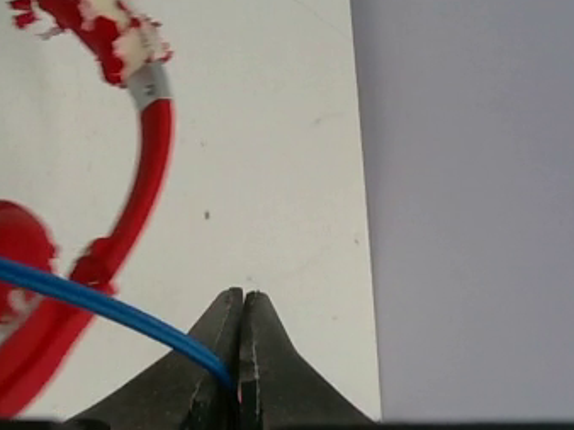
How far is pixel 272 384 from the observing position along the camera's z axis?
0.290 ft

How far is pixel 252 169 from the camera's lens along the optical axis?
56.7 cm

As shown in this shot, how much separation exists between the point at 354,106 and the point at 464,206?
148mm

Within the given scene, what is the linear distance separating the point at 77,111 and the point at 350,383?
0.40m

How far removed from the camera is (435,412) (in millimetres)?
693

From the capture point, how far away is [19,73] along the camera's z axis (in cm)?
41.0

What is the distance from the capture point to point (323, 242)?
64.2 centimetres

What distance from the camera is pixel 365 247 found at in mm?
696

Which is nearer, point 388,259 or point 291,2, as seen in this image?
point 291,2

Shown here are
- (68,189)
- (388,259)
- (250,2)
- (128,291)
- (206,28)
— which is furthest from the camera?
(388,259)

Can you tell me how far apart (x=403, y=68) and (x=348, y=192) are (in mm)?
130

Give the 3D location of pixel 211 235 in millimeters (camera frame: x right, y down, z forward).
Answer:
(-61, 17, 534)

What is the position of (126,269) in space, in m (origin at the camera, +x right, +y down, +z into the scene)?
(-0.115, 0.039, 0.474)

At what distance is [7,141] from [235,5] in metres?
0.23

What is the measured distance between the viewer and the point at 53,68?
428 mm

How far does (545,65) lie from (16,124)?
41.1cm

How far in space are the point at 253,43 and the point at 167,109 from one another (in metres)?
0.35

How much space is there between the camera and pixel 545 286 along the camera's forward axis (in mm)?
588

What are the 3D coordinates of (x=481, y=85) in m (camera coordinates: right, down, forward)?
(0.170, -0.113, 0.590)

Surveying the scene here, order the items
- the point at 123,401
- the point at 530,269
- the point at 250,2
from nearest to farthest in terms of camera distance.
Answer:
1. the point at 123,401
2. the point at 250,2
3. the point at 530,269

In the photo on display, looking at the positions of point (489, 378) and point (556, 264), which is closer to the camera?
point (556, 264)

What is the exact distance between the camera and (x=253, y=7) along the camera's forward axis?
56.1cm

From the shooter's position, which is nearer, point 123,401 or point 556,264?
point 123,401
